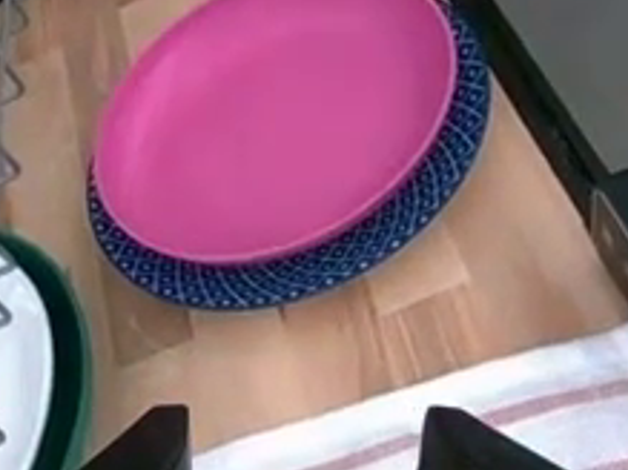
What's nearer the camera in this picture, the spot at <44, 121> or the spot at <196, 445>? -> spot at <196, 445>
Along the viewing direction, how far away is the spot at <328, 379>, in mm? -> 418
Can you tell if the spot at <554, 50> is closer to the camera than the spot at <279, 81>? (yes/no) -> no
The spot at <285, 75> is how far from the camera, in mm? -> 518
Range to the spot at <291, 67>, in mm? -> 521
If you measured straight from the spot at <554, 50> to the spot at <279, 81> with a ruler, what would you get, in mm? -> 979
